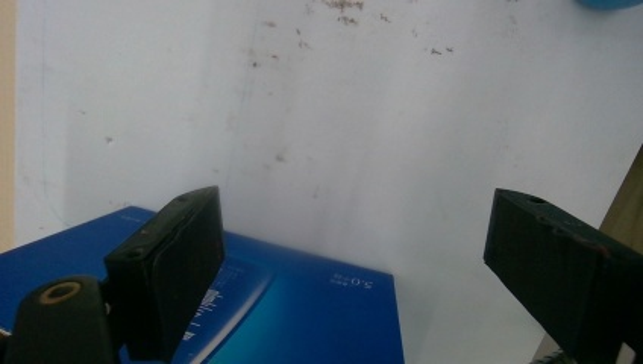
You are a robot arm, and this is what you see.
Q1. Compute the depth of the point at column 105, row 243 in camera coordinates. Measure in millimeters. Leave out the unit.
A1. 232

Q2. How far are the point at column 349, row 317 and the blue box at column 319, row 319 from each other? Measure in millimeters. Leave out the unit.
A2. 21

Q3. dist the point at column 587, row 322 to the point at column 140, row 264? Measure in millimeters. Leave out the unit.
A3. 86

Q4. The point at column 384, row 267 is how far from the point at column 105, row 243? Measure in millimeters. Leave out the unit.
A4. 215

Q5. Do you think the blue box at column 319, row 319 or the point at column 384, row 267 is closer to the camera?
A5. blue box at column 319, row 319

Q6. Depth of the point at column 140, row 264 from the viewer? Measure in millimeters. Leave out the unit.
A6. 62

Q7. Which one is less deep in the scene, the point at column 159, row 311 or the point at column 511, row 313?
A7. point at column 159, row 311

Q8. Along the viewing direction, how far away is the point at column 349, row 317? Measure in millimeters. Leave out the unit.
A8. 213

